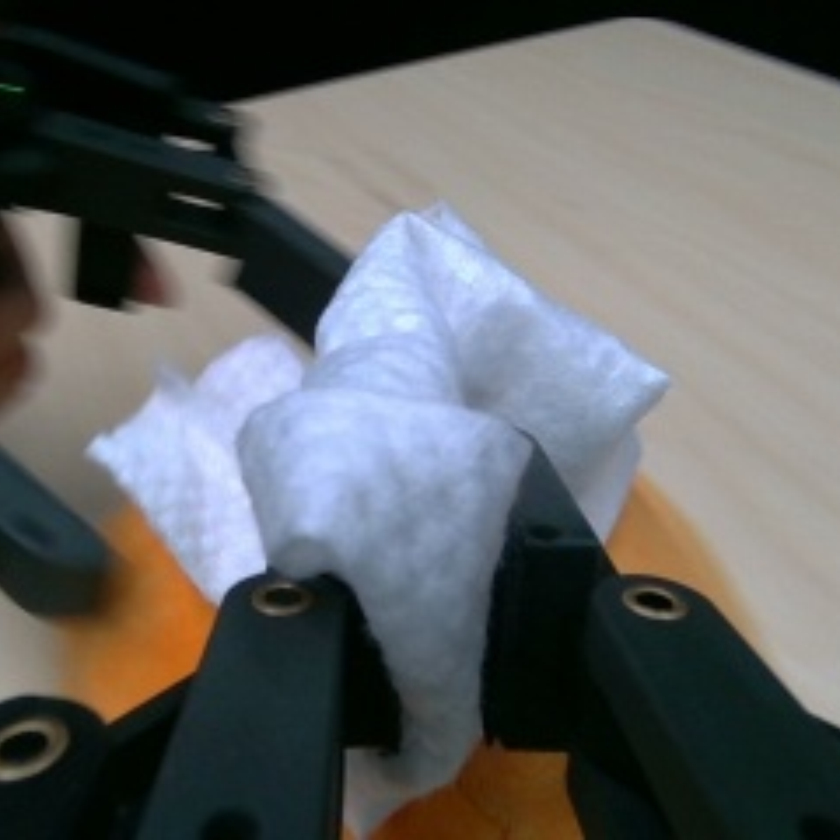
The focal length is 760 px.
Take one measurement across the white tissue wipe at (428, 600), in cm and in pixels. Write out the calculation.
Real span ≈ 3.8 cm
Endpoints: (366, 396), (472, 741)
Span in the image = sqrt((472 - 366)^2 + (741 - 396)^2) = 361 px
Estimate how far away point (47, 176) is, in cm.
16.4
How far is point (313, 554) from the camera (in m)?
0.073
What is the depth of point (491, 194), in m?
0.411
